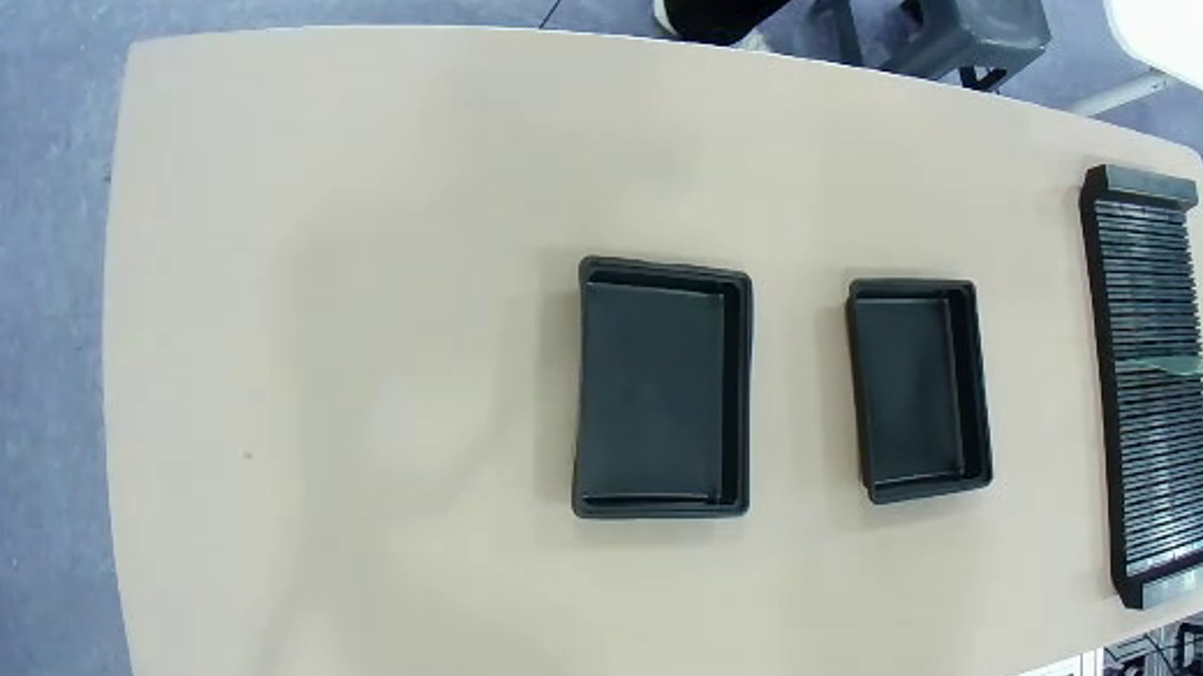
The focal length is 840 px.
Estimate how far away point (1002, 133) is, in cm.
78.0
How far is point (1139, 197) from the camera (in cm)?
81.7
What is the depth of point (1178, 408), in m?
0.863
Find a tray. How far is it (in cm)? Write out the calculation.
Location: (667, 327)
Edges: (581, 387), (747, 390)
Span in the image = √((747 − 581)² + (390 − 387)²) = 166 px
Physical span ≈ 12.9 cm
Depth = focal length × physical span ÷ span in the image = 840 × 12.9 ÷ 166 = 65.3 cm
